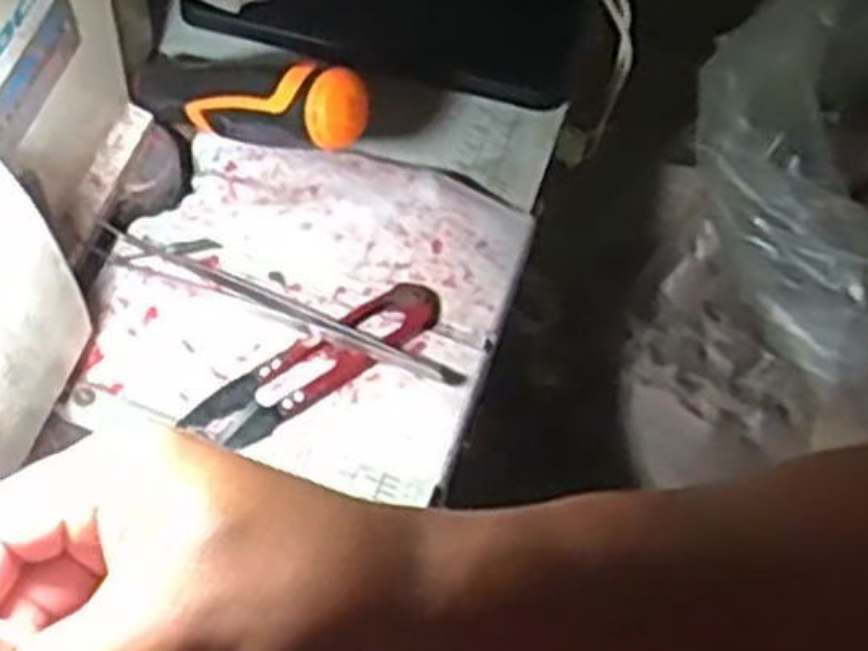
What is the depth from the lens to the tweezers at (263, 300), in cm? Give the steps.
Opposite edges: (105, 232), (464, 383)
Actual size across the line of sight ≈ 14.5 cm
Size in pixels = sqrt((464 - 105)^2 + (383 - 232)^2) = 389 px
Focal length ≈ 1200 px
Depth = focal length * actual size / size in pixels = 1200 * 14.5 / 389 = 44.7 cm
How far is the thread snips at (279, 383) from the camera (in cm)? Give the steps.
Opposite edges: (204, 437), (432, 289)
Actual size across the line of sight ≈ 9.9 cm
Size in pixels = sqrt((432 - 204)^2 + (437 - 289)^2) = 272 px
Depth = focal length * actual size / size in pixels = 1200 * 9.9 / 272 = 43.7 cm
